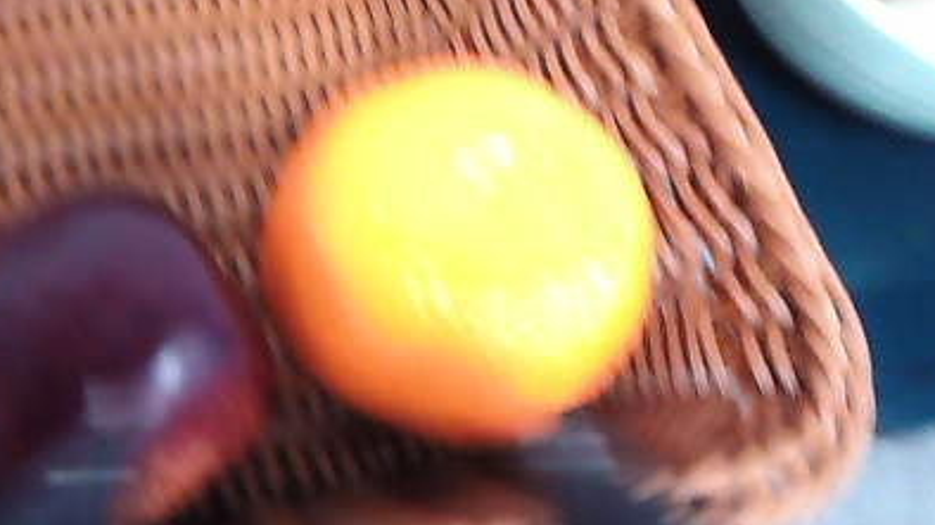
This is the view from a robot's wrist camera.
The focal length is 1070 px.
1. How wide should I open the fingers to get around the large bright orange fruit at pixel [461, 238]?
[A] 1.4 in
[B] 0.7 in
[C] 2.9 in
[C] 2.9 in
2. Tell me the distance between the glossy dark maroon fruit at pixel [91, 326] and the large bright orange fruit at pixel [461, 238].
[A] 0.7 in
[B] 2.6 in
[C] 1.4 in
[B] 2.6 in
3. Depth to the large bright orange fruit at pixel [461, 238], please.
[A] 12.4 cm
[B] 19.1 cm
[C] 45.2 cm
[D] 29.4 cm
[B] 19.1 cm
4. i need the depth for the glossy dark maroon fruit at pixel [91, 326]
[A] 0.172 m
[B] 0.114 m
[A] 0.172 m
